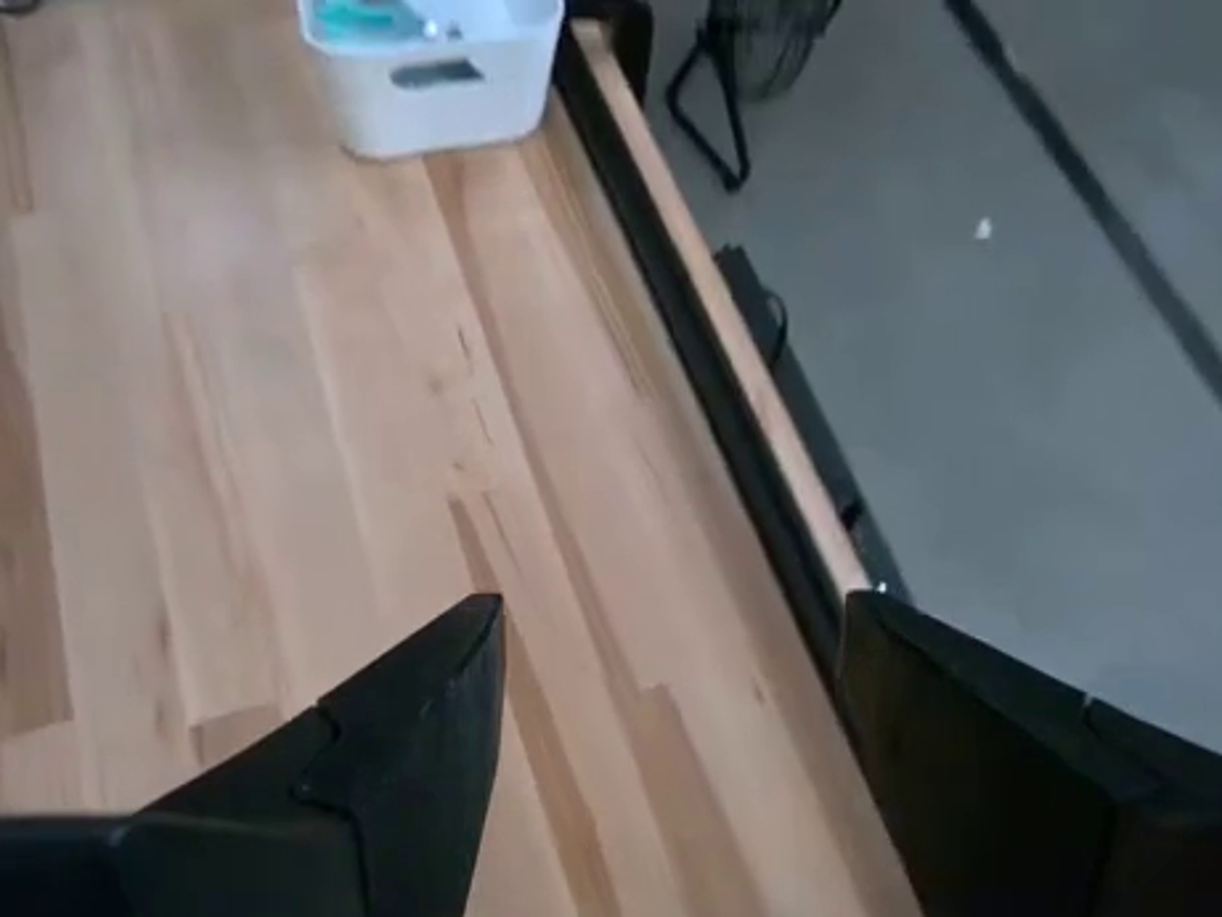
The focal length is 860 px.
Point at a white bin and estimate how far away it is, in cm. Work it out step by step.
Location: (425, 94)
Edges: (324, 79), (547, 79)
Size in the image = 547 − 324 = 223 px
Physical size ≈ 12.2 cm
Depth = focal length × physical size ÷ size in the image = 860 × 12.2 ÷ 223 = 47.0 cm
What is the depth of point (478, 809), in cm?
9.1
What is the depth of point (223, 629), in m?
0.39
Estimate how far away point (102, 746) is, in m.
0.37
